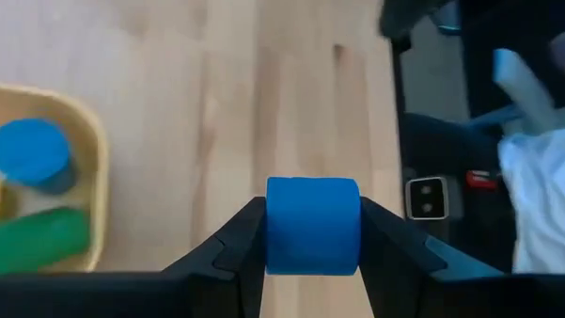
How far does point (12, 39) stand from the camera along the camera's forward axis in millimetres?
198

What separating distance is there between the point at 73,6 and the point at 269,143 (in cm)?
17.9

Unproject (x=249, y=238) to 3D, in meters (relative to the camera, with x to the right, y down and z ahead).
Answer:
(-0.008, 0.019, 0.074)

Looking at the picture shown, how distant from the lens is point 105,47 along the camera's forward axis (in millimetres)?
224

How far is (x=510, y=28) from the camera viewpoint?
2.01 metres

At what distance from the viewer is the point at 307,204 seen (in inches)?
3.76

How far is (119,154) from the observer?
0.703 ft

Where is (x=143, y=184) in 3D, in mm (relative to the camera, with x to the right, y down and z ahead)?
(-100, 19, 217)

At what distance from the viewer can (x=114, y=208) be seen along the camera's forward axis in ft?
0.67

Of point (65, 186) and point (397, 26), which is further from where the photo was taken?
point (65, 186)

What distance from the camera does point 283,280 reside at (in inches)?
9.99

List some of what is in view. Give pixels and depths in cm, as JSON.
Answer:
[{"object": "yellow bin", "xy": [88, 151], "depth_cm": 18.1}, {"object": "blue cylinder", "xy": [29, 152], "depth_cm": 13.9}, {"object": "blue block", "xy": [312, 226], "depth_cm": 9.4}]

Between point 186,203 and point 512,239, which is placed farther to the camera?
point 512,239

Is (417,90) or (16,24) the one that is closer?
(16,24)

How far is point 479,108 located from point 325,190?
2358 millimetres

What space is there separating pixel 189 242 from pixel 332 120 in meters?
0.18

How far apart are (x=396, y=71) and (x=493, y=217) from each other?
22.54 inches

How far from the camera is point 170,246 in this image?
0.713ft
